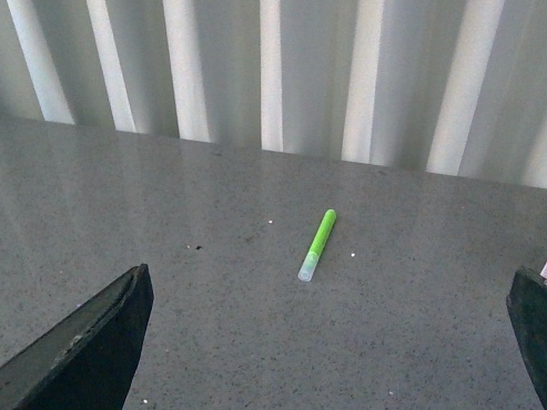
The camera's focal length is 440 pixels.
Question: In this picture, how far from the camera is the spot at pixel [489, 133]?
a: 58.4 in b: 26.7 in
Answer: b

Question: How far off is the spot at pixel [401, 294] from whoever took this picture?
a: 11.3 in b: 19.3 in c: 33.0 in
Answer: b

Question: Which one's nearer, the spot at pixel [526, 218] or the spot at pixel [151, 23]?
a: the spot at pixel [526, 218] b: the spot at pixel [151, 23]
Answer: a

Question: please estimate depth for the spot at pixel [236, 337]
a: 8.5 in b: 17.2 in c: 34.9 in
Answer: b

